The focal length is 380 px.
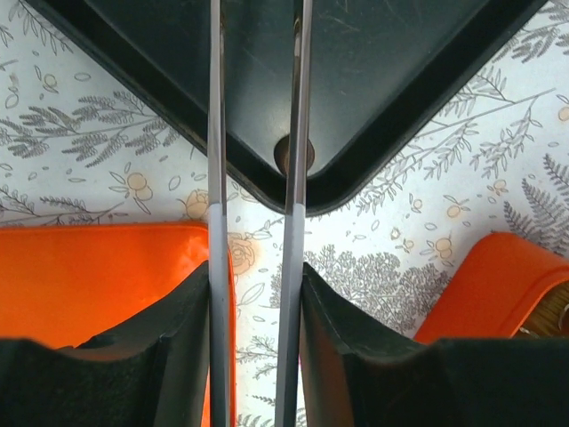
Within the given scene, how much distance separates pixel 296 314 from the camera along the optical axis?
12.1 cm

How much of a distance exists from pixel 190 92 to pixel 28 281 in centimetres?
15.2

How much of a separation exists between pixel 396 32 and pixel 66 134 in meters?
0.190

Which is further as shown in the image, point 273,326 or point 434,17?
point 273,326

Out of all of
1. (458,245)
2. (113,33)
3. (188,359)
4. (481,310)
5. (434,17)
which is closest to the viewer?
(188,359)

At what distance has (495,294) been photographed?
0.786 feet

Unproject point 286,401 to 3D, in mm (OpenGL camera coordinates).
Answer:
(1, -58, -116)

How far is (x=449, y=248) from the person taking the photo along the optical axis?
268mm

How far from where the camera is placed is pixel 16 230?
209 mm

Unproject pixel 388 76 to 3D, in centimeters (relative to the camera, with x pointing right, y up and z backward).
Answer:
(5.8, 7.7, -22.1)

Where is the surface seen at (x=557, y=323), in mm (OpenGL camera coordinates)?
(176, -71, -253)

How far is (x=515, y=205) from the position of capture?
26.5 cm

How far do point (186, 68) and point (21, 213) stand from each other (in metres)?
0.127

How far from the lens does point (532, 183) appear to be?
10.30 inches

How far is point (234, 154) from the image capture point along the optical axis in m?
0.210

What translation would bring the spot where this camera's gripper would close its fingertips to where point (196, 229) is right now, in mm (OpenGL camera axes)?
(-42, 11, -79)

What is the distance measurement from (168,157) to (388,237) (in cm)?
14.9

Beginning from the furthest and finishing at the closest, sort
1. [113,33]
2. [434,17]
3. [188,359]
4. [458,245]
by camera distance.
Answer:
[458,245], [434,17], [113,33], [188,359]

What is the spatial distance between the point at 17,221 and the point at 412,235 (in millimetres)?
246

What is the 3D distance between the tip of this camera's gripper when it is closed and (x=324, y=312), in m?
0.060

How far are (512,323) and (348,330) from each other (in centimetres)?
18.8

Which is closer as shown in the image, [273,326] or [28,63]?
[28,63]

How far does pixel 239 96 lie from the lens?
0.691ft

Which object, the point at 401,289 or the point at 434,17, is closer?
the point at 434,17

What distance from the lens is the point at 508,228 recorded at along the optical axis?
0.271 m

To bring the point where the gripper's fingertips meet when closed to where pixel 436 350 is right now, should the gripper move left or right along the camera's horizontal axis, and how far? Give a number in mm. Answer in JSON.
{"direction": "right", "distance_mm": 26}

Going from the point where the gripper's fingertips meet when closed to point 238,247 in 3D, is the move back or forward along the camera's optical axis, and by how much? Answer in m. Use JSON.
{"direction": "forward", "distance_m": 0.093}
